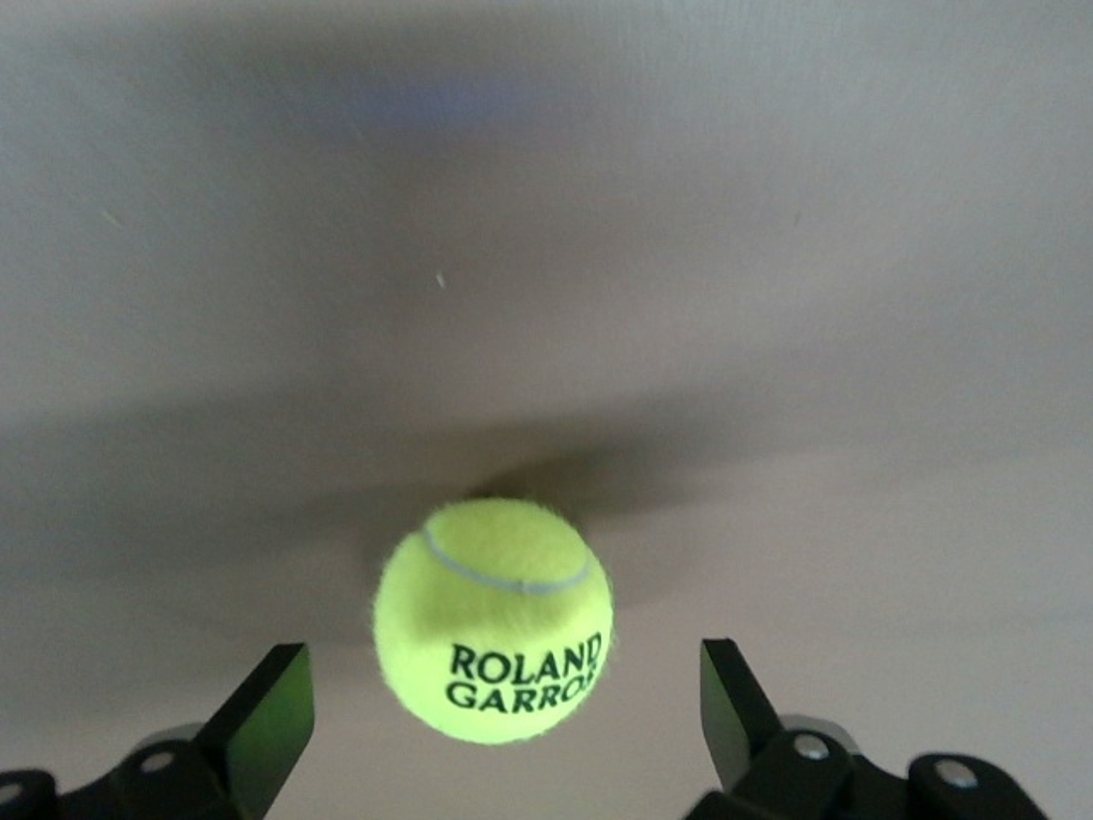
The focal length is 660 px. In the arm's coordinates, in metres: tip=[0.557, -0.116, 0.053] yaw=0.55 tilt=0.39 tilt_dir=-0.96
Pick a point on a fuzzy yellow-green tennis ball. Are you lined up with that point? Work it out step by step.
Fuzzy yellow-green tennis ball: pixel (490, 619)
Spot straight below the gripper: (507, 652)
Gap right in the picture ≈ -0.004 m
Gap up in the picture ≈ 0.007 m
Picture right, in the arm's axes = (cos(yaw), sin(yaw)) = (cos(0.55), sin(0.55)) = (0.853, 0.523)
Picture up, in the arm's axes = (-sin(yaw), cos(yaw)) = (-0.523, 0.853)
Move = gap right × picture right + gap up × picture up = -0.004 × (0.853, 0.523) + 0.007 × (-0.523, 0.853) = (-0.007, 0.004) m
New position = tip + move = (0.557, -0.116) + (-0.007, 0.004) = (0.550, -0.112) m
Distance to move = √((-0.007)² + 0.004²) = 0.008 m
Lined up (within 0.02 m)? 0.008 < 0.02, so yes
